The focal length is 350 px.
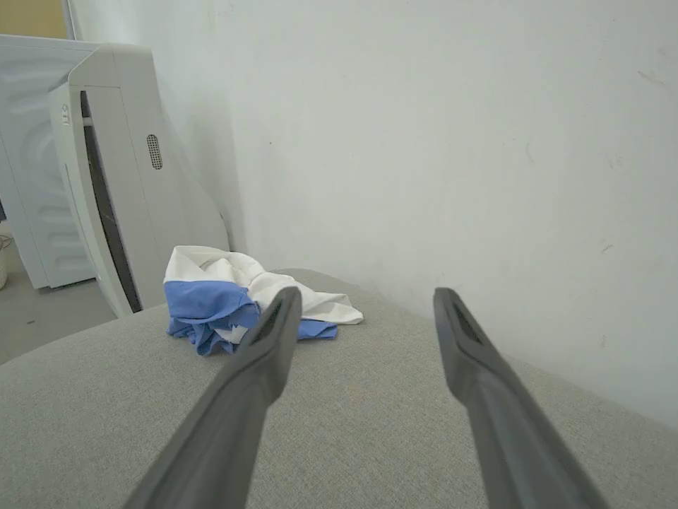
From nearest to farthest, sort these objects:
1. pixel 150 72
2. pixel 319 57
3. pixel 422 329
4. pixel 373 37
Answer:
pixel 422 329
pixel 373 37
pixel 319 57
pixel 150 72

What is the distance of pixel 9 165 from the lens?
4.064 ft

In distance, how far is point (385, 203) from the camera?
66.9 centimetres

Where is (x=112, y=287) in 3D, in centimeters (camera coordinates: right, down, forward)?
(-59.3, 8.6, 95.7)

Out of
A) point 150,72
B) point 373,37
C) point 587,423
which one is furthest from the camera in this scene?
point 150,72

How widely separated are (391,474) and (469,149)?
1.454ft

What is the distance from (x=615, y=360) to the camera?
1.404 ft

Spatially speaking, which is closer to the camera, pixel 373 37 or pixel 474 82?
pixel 474 82

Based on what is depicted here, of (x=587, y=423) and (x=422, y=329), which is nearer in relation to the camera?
(x=587, y=423)

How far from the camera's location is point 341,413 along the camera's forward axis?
0.307 metres

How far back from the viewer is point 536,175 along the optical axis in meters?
0.449

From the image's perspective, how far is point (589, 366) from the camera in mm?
456

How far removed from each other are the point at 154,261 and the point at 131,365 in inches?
26.40

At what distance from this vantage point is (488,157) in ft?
1.620

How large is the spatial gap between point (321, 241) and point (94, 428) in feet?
1.960

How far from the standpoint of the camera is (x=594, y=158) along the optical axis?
1.286 feet

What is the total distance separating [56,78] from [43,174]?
1.102 feet

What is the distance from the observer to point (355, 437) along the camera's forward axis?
283 millimetres

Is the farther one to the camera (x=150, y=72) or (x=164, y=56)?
(x=164, y=56)

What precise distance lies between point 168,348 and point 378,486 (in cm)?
28.8

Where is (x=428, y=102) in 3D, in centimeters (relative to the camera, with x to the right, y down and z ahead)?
(14.2, -24.2, 54.3)

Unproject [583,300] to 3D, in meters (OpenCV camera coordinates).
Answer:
(0.330, 0.062, 0.442)

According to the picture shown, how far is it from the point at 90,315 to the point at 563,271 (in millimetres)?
1491
